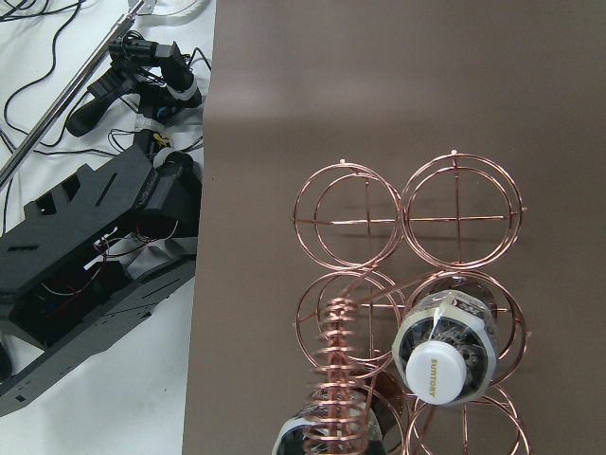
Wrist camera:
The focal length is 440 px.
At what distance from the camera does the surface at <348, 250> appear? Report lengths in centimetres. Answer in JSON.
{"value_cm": 48.7}
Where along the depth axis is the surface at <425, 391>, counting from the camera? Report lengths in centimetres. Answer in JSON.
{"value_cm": 28.1}
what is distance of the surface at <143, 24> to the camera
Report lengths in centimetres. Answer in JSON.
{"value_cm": 67.5}
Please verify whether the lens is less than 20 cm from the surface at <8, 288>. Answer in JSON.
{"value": false}
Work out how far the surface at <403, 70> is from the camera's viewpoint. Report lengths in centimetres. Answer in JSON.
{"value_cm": 47.9}
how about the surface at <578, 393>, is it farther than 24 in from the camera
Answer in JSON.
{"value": false}
